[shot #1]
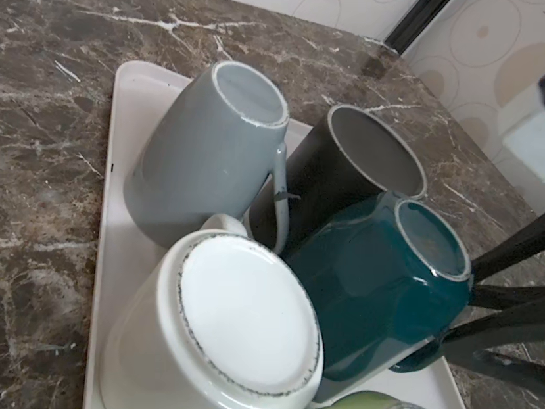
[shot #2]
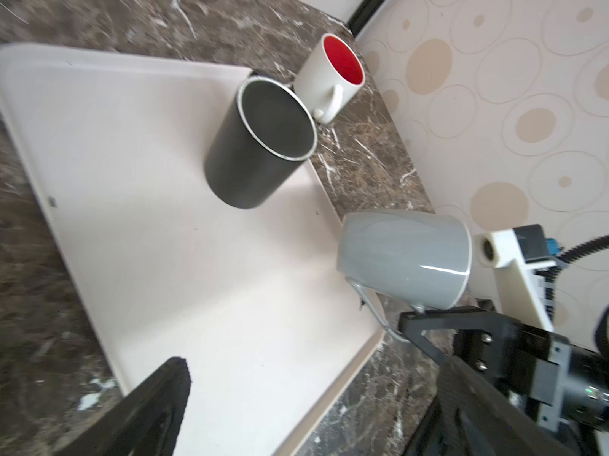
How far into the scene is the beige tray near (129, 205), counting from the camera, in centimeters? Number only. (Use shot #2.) 22.3
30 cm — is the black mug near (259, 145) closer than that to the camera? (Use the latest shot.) Yes
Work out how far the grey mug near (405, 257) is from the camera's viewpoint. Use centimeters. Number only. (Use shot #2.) 20.3
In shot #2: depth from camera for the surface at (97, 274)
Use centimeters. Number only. 19.6
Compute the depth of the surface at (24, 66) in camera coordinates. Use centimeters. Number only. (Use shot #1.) 30.8
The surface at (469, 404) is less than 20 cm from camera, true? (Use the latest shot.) Yes
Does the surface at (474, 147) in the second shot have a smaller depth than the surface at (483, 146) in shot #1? Yes
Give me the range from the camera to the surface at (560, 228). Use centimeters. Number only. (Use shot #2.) 47.4
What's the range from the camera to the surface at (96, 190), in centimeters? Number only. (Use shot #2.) 21.3
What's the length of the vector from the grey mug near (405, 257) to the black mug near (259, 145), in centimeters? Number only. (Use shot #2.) 14.3
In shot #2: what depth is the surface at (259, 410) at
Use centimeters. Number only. 22.8
